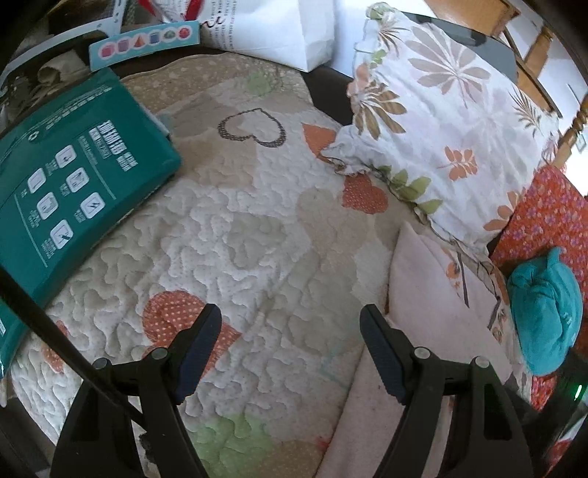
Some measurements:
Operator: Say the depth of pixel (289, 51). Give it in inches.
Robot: Roughly 13.3 inches
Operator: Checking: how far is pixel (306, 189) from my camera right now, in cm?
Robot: Roughly 29.0 centimetres
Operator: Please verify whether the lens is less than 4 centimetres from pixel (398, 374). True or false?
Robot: False
